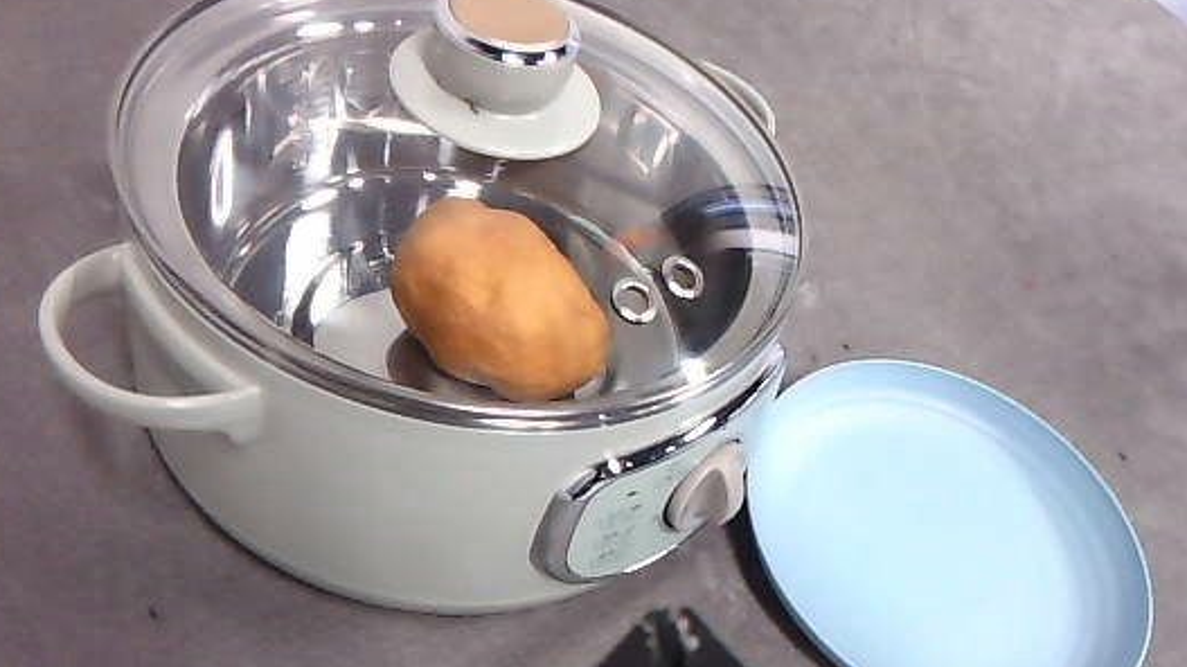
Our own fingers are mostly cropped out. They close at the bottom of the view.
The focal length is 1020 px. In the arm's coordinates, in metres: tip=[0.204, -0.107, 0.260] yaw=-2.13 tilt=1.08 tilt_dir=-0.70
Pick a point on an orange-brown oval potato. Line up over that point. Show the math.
Orange-brown oval potato: pixel (501, 298)
Where the gripper would land: below the picture
Gap right in the picture ≈ -0.027 m
Gap up in the picture ≈ 0.219 m
Picture right, in the arm's axes = (cos(yaw), sin(yaw)) = (cos(-2.13), sin(-2.13)) = (-0.531, -0.848)
Picture up, in the arm's axes = (-sin(yaw), cos(yaw)) = (0.848, -0.531)
Move = gap right · picture right + gap up · picture up = -0.027 · (-0.531, -0.848) + 0.219 · (0.848, -0.531) = (0.200, -0.093) m
New position = tip + move = (0.204, -0.107) + (0.200, -0.093) = (0.404, -0.200) m
Distance to move = √(0.200² + (-0.093)²) = 0.221 m
Lined up before moving (within 0.02 m)? 0.221 ≥ 0.02, so no
